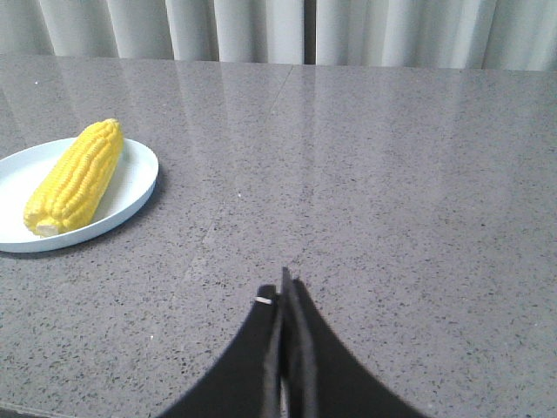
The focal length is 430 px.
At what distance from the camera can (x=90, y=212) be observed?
37.8 centimetres

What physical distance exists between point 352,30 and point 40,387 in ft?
2.163

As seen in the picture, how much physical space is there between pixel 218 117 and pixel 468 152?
0.311 metres

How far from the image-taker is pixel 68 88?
2.242 ft

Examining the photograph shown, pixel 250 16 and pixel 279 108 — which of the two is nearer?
pixel 279 108

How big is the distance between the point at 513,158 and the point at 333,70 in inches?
13.48

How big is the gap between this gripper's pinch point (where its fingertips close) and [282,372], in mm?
25

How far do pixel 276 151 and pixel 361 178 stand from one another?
0.107m

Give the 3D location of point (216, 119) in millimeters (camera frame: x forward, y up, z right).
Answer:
(571, 105, -79)

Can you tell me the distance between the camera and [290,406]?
0.297 ft

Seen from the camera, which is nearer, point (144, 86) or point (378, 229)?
point (378, 229)

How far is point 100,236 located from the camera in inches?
14.96

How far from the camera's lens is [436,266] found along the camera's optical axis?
0.337 m

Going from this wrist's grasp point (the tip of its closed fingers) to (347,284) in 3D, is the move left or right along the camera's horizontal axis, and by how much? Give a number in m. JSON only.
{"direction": "right", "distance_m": 0.051}

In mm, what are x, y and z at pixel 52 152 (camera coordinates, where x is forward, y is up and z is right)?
(484, 52, -250)

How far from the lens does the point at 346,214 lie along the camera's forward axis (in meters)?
0.394

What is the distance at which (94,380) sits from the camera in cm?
26.7

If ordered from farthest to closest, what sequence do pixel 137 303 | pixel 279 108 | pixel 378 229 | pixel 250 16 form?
1. pixel 250 16
2. pixel 279 108
3. pixel 378 229
4. pixel 137 303

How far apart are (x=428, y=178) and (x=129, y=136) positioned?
35.9 centimetres

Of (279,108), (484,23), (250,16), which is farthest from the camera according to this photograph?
(250,16)

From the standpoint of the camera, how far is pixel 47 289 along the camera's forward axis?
330 mm

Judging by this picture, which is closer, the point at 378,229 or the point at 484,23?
the point at 378,229

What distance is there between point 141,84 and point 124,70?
89 mm

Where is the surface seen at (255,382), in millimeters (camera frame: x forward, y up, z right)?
(70, -30, -3)

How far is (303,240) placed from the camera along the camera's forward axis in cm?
36.6

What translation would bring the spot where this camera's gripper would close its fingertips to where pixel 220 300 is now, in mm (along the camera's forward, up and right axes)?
(200, -42, -44)

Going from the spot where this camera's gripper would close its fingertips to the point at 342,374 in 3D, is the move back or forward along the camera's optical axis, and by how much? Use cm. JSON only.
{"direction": "back", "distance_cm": 4.4}
